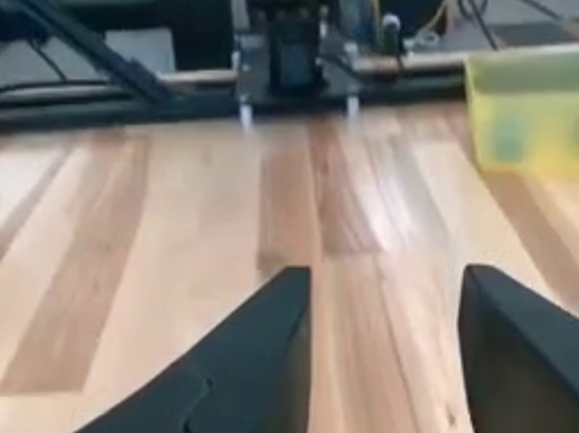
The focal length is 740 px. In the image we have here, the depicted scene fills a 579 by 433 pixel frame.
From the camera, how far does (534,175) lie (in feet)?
1.906

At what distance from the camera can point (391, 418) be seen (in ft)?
1.164

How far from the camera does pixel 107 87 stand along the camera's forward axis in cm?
77.3

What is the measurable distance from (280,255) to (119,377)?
0.471 ft

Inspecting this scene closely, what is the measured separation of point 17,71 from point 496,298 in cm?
79.6

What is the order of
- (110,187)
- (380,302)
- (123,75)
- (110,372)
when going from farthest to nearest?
(123,75), (110,187), (380,302), (110,372)

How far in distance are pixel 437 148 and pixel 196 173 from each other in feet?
0.681

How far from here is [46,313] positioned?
45.3 centimetres

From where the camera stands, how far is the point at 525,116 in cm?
57.0

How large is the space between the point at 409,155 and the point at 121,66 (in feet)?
0.959

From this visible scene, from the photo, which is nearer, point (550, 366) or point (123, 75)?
point (550, 366)

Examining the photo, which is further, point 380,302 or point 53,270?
point 53,270

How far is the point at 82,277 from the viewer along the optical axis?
48.8 centimetres

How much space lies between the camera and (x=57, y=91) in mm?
799

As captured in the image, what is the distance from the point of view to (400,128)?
69.2cm

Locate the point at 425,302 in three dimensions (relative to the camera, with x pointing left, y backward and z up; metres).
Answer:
(-0.080, -0.437, -0.050)

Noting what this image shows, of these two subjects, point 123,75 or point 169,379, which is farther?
point 123,75

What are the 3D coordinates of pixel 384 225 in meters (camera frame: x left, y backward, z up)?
(-0.067, -0.524, -0.006)

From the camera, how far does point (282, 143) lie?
0.675 m

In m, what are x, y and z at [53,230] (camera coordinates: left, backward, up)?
(0.172, -0.551, -0.009)

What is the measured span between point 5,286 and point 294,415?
17.30 inches

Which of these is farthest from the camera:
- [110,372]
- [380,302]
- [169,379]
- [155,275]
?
[155,275]
